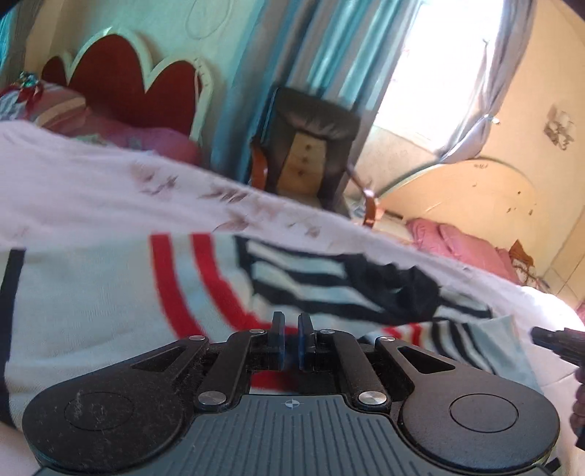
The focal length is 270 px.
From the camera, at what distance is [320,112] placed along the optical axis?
3.763 feet

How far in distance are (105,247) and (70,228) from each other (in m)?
0.050

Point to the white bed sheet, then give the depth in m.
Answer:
(91, 190), 0.240 m

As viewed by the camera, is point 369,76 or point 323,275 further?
point 369,76

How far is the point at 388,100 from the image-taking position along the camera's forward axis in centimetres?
130.7

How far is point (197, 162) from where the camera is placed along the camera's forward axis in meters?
1.339

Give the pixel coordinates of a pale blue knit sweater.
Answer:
(91, 311)

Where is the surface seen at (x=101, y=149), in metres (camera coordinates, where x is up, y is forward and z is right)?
(0.157, 0.312, -0.281)

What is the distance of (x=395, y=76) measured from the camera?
122.1 cm

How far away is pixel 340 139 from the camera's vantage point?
1.222m

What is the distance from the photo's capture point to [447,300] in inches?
12.15

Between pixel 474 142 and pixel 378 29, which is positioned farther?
pixel 474 142

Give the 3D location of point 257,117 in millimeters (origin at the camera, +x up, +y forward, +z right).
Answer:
(699, 1264, -172)

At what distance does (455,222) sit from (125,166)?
6.284 feet

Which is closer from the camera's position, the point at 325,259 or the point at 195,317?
the point at 195,317

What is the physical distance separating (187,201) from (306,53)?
48.19 inches

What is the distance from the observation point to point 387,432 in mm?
50

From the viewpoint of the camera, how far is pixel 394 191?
1.577 m

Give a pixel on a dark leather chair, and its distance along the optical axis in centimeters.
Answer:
(307, 147), 119.3 centimeters

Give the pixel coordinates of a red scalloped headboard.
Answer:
(128, 81)

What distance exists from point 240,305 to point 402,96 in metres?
1.597
